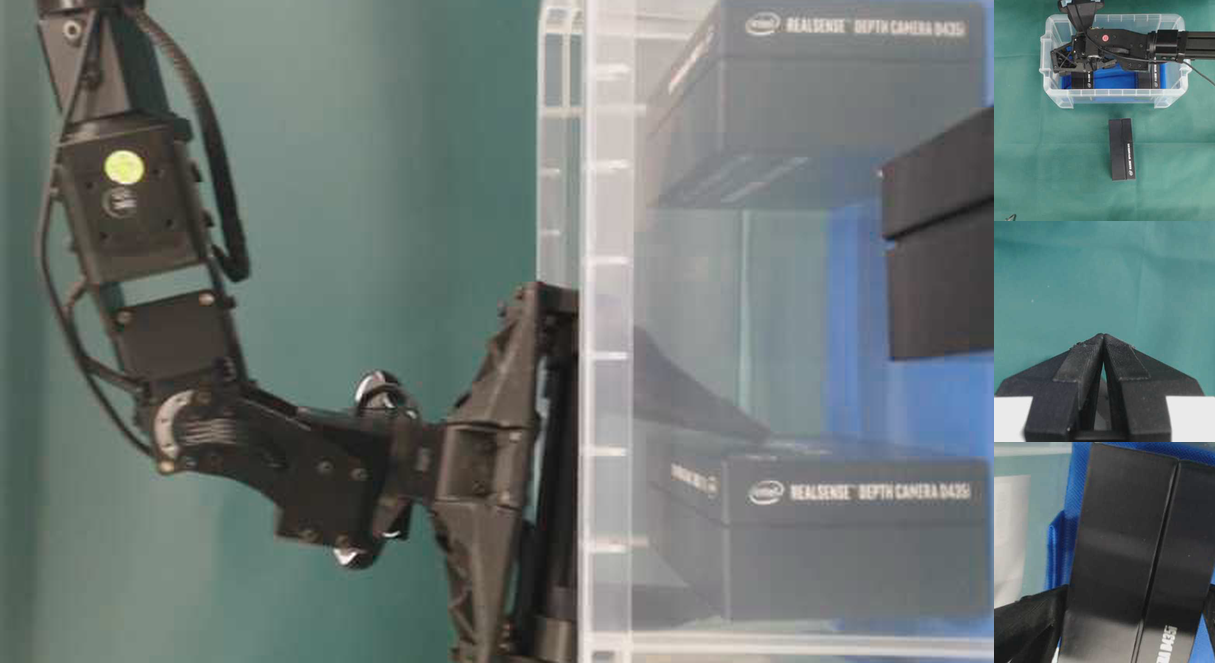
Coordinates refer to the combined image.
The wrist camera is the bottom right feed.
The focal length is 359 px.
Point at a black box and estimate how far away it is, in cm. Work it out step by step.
Position in the image: (1142, 552)
Opposite edges: (1072, 570), (1207, 593)
Apparent size = √((1207 - 1072)² + (593 - 570)²) = 137 px
Real size ≈ 5.1 cm
Distance = focal length · real size / apparent size = 359 · 5.1 / 137 = 13.4 cm
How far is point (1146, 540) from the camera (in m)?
0.129
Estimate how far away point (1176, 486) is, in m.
0.122
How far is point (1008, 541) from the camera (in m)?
0.166
